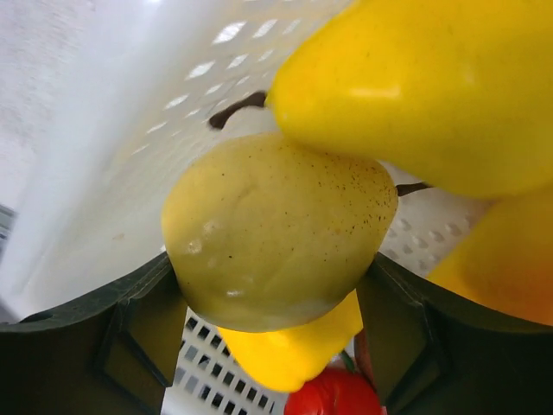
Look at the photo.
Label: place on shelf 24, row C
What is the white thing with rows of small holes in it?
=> A plastic basket
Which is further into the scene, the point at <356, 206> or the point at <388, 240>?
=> the point at <388, 240>
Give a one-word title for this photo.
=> Fruit
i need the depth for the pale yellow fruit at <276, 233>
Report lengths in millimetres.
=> 96 millimeters
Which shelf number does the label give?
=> Shelf 24
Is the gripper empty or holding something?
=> Holding something
